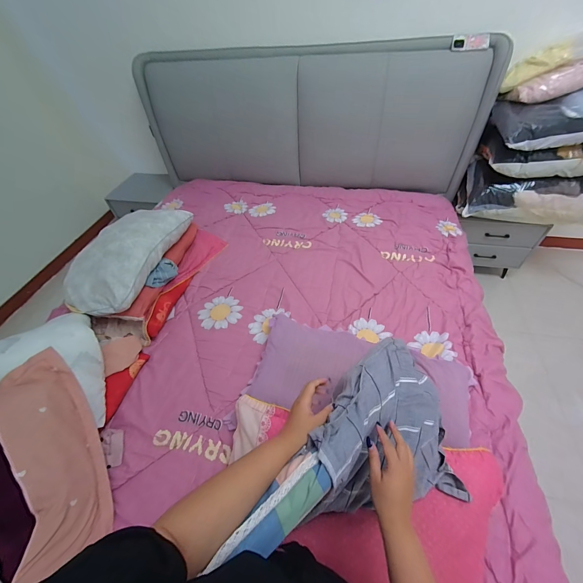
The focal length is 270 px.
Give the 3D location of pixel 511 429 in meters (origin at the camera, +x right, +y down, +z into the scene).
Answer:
(0.619, 0.388, 0.762)

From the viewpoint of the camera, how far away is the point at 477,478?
590 millimetres

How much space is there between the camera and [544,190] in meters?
1.263

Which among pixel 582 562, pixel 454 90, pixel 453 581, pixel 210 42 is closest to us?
pixel 453 581

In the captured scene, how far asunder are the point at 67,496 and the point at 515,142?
1916 mm

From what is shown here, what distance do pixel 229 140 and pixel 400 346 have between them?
1670mm

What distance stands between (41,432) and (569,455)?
71.04 inches

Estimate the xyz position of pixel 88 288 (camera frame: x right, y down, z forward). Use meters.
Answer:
(-0.745, -0.011, 0.992)

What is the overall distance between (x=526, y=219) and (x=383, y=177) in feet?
2.444

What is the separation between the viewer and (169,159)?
68.71 inches

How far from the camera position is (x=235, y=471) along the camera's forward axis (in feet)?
1.373

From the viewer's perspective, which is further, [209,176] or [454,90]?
[209,176]

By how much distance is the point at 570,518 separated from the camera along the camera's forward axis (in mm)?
1018

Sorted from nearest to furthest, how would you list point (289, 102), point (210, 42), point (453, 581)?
1. point (453, 581)
2. point (289, 102)
3. point (210, 42)

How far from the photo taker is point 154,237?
107.0 cm

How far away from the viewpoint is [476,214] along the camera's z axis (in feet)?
4.557

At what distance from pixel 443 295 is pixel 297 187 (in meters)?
1.069

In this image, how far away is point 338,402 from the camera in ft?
1.598

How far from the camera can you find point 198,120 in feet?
5.346

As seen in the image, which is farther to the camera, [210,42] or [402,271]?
[210,42]

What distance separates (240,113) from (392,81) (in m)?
0.844

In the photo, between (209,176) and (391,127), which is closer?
(391,127)

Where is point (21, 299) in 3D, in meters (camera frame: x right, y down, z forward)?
(-1.914, 0.058, 1.917)
